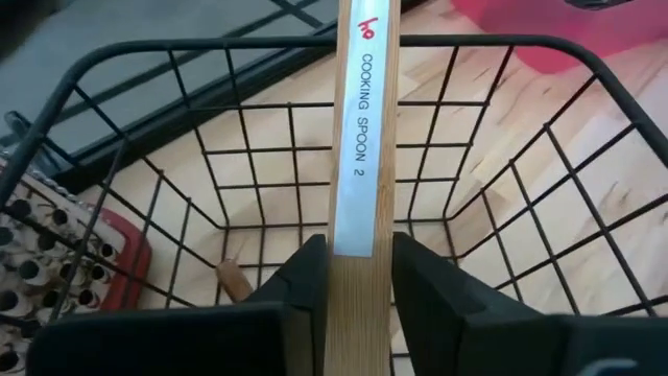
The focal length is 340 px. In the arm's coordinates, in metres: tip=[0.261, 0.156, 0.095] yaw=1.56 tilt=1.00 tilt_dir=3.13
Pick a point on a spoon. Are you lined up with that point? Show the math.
Spoon: at (362, 137)
Spot straight below the gripper: (367, 250)
Gap right in the picture ≈ -0.002 m
Gap up in the picture ≈ 0.024 m
Picture right, in the arm's axes = (cos(yaw), sin(yaw)) = (cos(1.56), sin(1.56)) = (0.011, 1.000)
Picture up, in the arm's axes = (-sin(yaw), cos(yaw)) = (-1.000, 0.011)
Move = gap right × picture right + gap up × picture up = -0.002 × (0.011, 1.000) + 0.024 × (-1.000, 0.011) = (-0.024, -0.002) m
Goal = tip + move = (0.261, 0.156) + (-0.024, -0.002) = (0.237, 0.154) m
Length of the move = √((-0.024)² + (-0.002)²) = 0.024 m
Lined up (within 0.02 m)? 0.024 ≥ 0.02, so no
